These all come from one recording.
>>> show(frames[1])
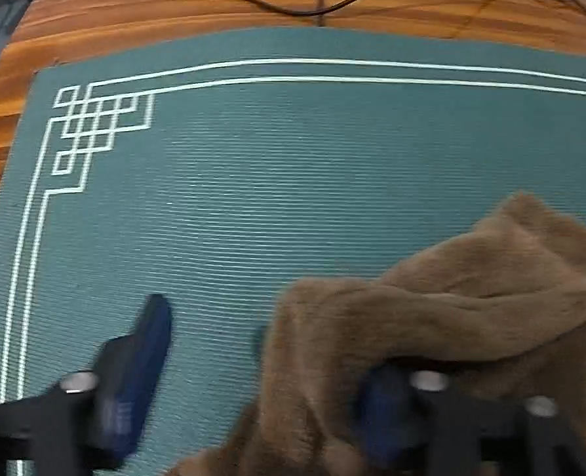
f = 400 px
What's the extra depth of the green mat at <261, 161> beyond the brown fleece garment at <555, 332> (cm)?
~9.5 cm.
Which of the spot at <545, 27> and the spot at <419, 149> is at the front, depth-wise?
The spot at <419, 149>.
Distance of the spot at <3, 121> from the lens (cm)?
~22.9 cm.
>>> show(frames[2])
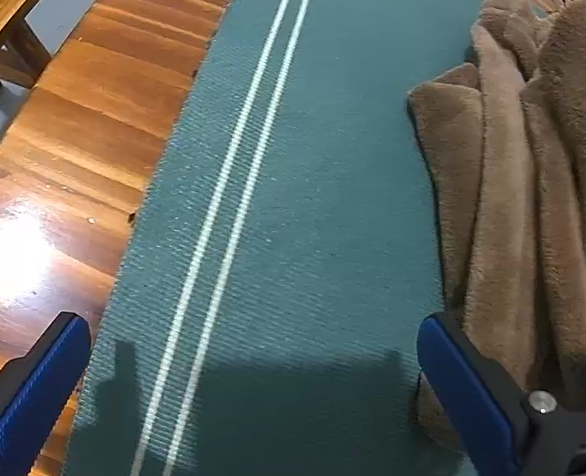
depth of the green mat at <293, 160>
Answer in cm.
~17.9 cm.
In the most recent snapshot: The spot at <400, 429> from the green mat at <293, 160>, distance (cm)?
~13.3 cm.
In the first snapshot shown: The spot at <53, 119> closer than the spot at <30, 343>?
No.
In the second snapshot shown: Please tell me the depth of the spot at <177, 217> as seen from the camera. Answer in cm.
~15.5 cm.
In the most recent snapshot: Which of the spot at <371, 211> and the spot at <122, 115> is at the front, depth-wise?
The spot at <122, 115>.
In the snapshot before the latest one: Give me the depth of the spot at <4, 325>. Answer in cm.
~17.6 cm.
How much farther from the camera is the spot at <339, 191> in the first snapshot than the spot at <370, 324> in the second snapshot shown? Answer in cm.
3.4 cm.
